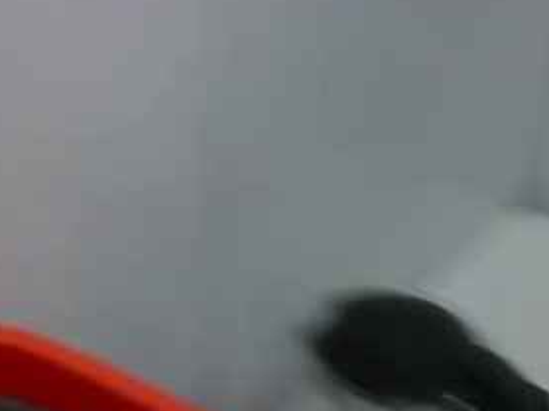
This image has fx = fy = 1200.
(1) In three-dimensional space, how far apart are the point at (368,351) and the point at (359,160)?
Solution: 14.3 cm
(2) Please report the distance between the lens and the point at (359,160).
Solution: 64.7 cm
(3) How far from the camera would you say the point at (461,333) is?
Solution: 55.2 cm
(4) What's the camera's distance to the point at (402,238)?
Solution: 73.4 cm
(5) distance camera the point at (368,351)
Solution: 53.6 cm
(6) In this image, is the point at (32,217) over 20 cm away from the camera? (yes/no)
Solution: Yes
